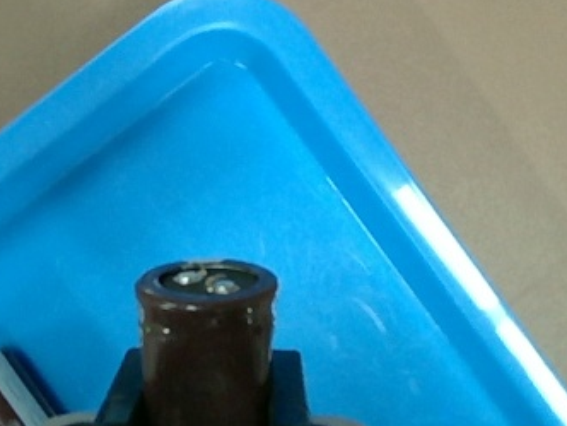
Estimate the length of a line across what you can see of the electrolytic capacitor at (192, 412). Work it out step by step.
Physical span: about 2.3 cm
Edge pixels: (149, 412), (267, 412)
Span in pixels = 267 - 149 = 118 px
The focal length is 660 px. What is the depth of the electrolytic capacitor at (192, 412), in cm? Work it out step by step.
Distance from the camera = focal length * physical span / span in pixels = 660 * 2.3 / 118 = 12.9 cm
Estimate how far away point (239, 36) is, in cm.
22.7
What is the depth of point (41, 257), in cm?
26.2
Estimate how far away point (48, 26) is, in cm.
25.4
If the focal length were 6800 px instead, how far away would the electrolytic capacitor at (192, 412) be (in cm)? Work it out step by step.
Distance from the camera = focal length * physical span / span in pixels = 6800 * 2.3 / 118 = 132.5 cm
